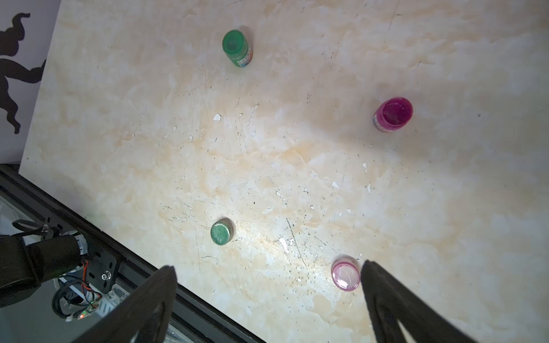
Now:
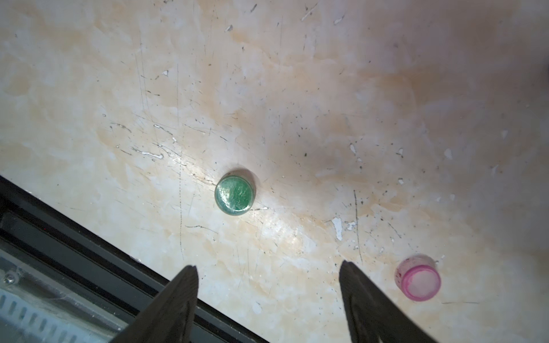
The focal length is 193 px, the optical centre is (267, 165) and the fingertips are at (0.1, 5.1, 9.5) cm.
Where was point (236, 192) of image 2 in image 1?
[220, 231]
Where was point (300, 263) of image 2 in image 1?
[268, 273]
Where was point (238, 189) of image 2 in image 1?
[221, 230]
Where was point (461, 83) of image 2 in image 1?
[325, 144]
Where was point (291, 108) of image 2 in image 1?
[241, 180]
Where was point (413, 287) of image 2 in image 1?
[341, 281]
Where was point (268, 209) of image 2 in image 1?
[241, 239]
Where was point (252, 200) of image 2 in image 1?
[231, 235]
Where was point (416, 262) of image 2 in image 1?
[339, 261]
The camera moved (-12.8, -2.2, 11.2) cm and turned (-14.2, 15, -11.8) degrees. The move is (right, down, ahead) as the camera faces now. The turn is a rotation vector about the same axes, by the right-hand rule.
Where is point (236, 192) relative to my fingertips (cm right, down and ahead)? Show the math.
Same point in image 1: (220, 231)
Lens distortion: small
With the camera's turn undone = (220, 231) rotated by (14.2, -15, 11.8) degrees = (157, 168)
Disparity in x = 157 − 236 = -79 px
Pixels from centre = 157 − 267 = -110 px
Depth = (focal length × move right − pixels from centre × move ahead) / disparity = (193 × (-12.8) − (-110) × 11.2) / (-79) = (-2470.4 − (-1232)) / (-79) = -1238.4 / (-79) = 15.7 cm
Right of the camera ≈ -2.5 cm
Down from the camera ≈ 2.0 cm
Offset = (right, down, depth) − fingertips = (-2.5, 2.0, 15.7) − (0.1, 5.1, 9.5) = (-2.6, -3.1, 6.2) cm
Between the fingers? no
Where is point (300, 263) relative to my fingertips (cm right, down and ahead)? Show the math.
Same point in image 1: (268, 273)
Lens distortion: small
With the camera's turn undone = (268, 273) rotated by (14.2, -15, 11.8) degrees = (202, 213)
Disparity in x = 202 − 300 = -98 px
Pixels from centre = 202 − 267 = -65 px
Depth = (focal length × move right − pixels from centre × move ahead) / disparity = (193 × (-12.8) − (-65) × 11.2) / (-98) = (-2470.4 − (-728)) / (-98) = -1742.4 / (-98) = 17.8 cm
Right of the camera ≈ 3.1 cm
Down from the camera ≈ 8.5 cm
Offset = (right, down, depth) − fingertips = (3.1, 8.5, 17.8) − (0.1, 5.1, 9.5) = (3.0, 3.4, 8.3) cm
Between the fingers? no
